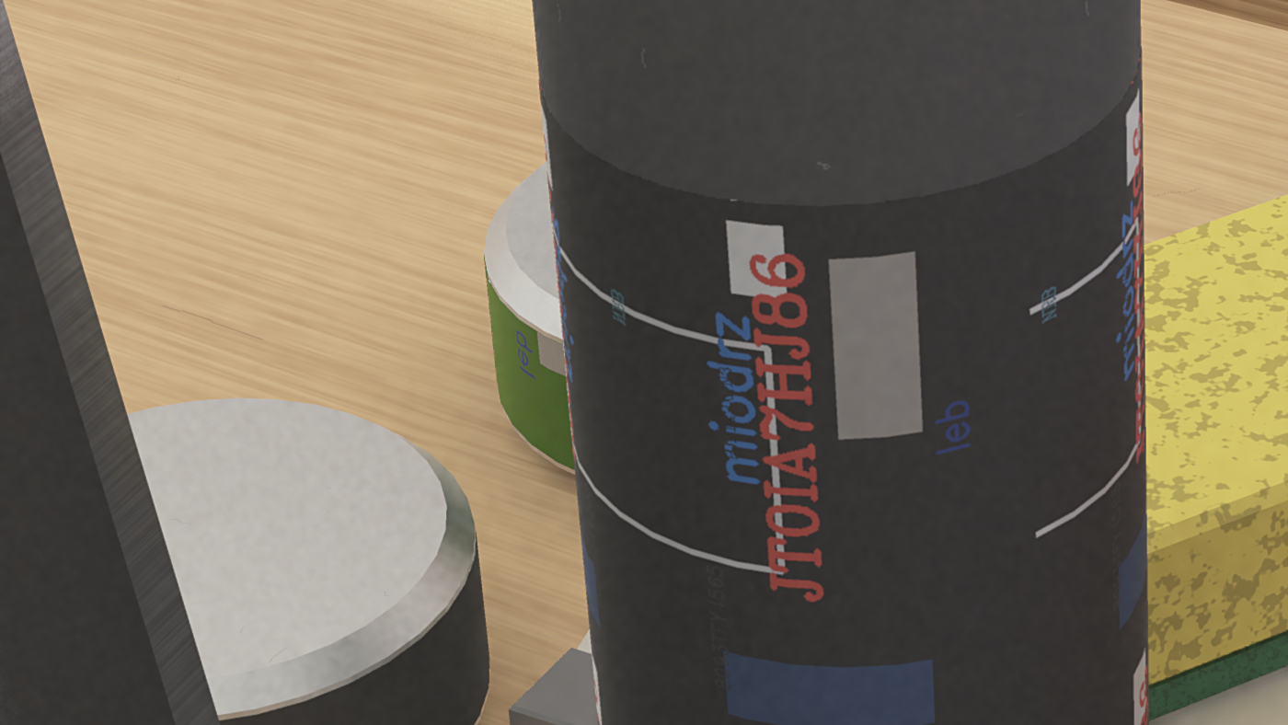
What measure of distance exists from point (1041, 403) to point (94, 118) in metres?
0.36

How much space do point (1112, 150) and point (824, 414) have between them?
48 millimetres

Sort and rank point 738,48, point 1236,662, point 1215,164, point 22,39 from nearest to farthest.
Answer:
point 738,48 → point 1236,662 → point 1215,164 → point 22,39

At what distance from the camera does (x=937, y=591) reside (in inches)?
22.11

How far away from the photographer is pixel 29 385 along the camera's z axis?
0.56 m

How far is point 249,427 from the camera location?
71.2cm

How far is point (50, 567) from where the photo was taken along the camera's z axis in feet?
1.87

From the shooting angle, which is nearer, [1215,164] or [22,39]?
[1215,164]

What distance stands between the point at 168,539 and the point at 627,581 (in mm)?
129

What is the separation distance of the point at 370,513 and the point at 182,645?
0.310 feet

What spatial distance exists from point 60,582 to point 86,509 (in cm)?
1.0

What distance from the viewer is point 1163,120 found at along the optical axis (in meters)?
0.85

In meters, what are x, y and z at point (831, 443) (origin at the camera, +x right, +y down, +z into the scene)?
(0.023, 0.010, 0.549)

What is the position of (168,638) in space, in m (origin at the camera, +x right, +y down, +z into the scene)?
(-0.064, 0.037, 0.595)

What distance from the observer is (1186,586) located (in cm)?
67.7

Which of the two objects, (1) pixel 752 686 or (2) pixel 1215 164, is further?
(2) pixel 1215 164

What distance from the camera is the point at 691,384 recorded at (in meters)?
0.55

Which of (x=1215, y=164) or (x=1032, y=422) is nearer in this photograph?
(x=1032, y=422)

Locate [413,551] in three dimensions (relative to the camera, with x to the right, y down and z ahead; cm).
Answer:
(-3.5, 2.9, 67.9)

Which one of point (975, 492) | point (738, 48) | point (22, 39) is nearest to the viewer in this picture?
point (738, 48)

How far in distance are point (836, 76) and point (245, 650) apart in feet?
0.58

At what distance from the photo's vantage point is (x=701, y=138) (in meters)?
0.53

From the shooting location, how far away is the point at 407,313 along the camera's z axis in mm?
806
